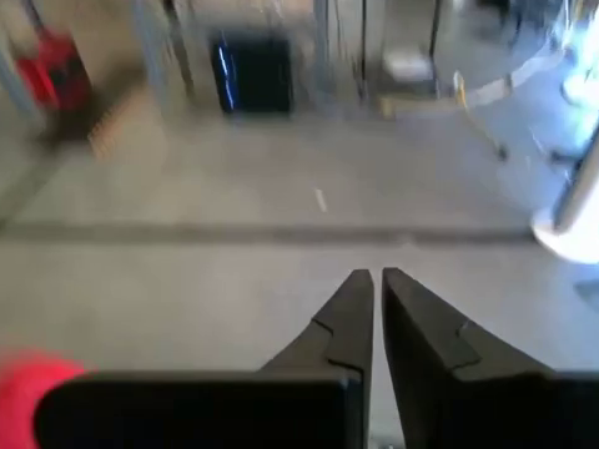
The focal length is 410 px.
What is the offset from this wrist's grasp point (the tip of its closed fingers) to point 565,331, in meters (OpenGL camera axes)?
(0.952, -0.371, -1.294)

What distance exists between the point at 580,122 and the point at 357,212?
5.536 ft

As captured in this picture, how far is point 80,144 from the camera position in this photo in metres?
2.71

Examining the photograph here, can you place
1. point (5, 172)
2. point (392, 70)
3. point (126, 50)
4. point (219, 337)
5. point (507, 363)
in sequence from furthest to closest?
point (126, 50) → point (392, 70) → point (5, 172) → point (219, 337) → point (507, 363)

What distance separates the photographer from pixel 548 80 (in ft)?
9.60

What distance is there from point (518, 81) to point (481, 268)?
202.1 cm

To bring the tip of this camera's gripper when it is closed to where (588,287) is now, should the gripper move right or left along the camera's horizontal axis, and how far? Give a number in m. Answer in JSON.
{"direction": "right", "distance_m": 1.142}

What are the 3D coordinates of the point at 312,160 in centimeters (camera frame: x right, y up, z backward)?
(8.1, 37.5, -237.5)

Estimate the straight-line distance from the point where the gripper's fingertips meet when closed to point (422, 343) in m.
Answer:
0.04

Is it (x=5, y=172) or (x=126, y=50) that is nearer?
(x=5, y=172)

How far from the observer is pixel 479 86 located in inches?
114.34

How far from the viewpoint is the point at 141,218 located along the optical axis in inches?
82.78

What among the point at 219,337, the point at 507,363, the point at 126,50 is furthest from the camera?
the point at 126,50

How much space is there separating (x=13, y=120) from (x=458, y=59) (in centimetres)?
342.3

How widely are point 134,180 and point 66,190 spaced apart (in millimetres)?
359

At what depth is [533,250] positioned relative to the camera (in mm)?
1707

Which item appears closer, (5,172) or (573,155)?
(573,155)

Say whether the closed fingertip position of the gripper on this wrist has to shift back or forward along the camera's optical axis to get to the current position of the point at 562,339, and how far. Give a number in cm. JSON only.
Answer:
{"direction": "forward", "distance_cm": 127.0}

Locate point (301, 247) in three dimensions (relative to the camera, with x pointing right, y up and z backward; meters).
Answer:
(0.012, -0.104, -1.850)

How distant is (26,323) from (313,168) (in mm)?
1488

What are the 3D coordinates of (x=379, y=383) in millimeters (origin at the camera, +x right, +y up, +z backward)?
(266, -523, -1320)

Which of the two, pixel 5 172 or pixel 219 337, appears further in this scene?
pixel 5 172

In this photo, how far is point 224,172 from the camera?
92.57 inches

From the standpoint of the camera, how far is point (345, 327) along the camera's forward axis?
7.2cm

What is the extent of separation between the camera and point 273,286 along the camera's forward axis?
169.4cm

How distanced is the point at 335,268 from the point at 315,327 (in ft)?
5.50

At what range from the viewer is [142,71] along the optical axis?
139.50 inches
